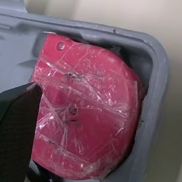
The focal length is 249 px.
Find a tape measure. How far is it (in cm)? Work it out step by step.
Position in the image: (83, 105)
Endpoints: (61, 177), (100, 46)
Apparent size = √((100 - 61)² + (177 - 46)²) = 137 px
Actual size ≈ 5.9 cm
Distance from the camera = focal length · actual size / apparent size = 249 · 5.9 / 137 = 10.7 cm
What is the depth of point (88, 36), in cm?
11.5
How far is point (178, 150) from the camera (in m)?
0.107
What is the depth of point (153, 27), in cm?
12.3
